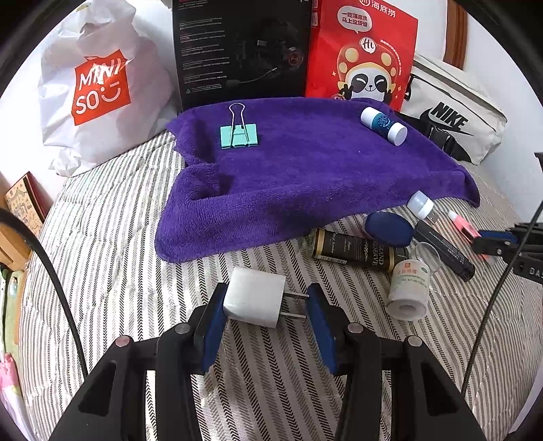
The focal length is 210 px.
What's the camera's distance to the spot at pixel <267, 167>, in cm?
Roughly 19.6 cm from the viewpoint.
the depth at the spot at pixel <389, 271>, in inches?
5.1 in, roughly.
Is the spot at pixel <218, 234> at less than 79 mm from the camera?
nope
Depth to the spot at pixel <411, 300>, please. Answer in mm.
Its depth is about 94 mm.
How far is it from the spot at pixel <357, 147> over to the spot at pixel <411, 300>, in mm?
roughly 208 mm
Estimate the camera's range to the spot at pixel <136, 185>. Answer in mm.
The camera is 191 mm from the spot at pixel <136, 185>.
